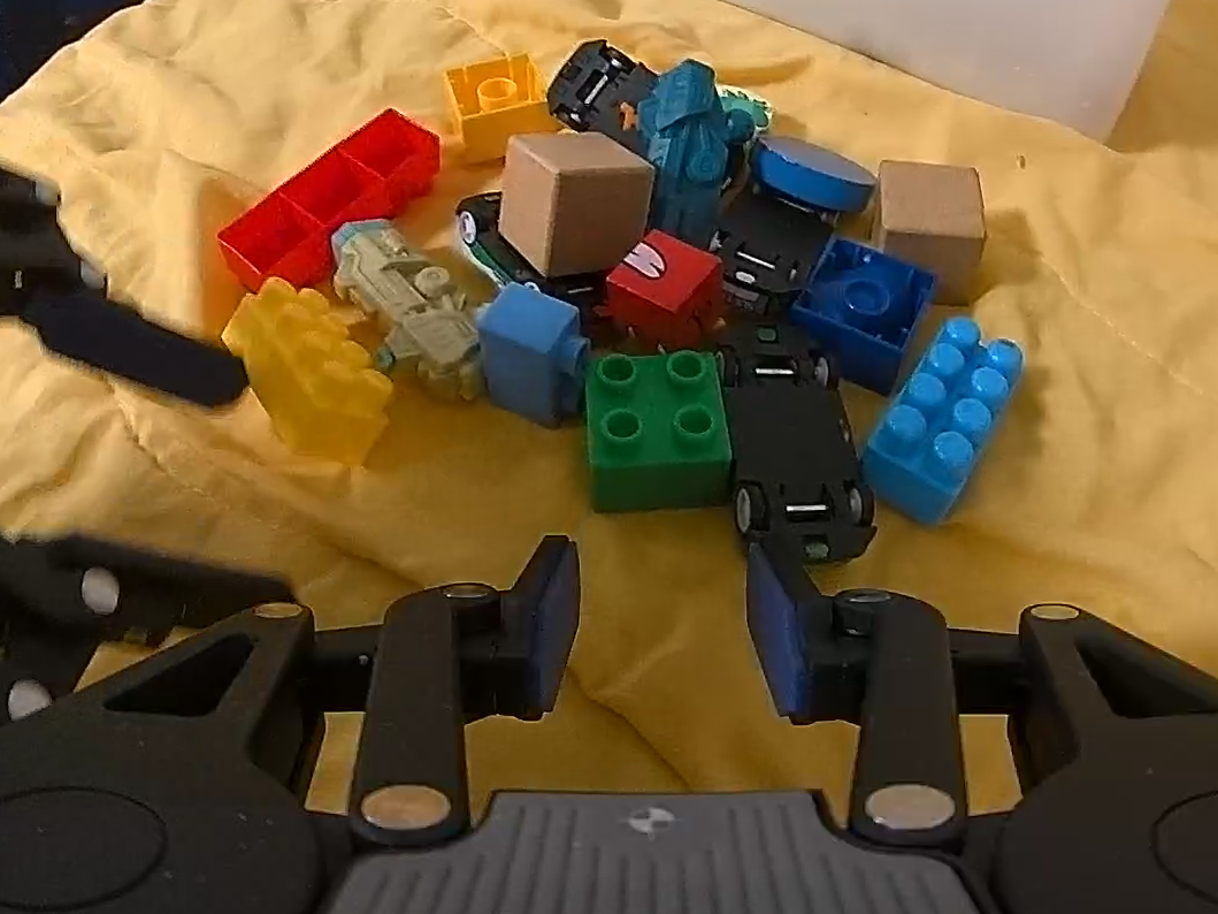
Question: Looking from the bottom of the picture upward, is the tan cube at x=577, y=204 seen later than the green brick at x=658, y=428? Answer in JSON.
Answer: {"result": "yes"}

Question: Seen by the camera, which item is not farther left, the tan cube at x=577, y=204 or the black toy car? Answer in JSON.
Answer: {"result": "the black toy car"}

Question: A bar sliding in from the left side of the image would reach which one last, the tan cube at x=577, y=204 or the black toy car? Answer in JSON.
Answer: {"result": "the black toy car"}

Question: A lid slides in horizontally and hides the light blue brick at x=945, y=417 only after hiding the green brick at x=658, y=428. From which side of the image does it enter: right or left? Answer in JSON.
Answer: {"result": "left"}

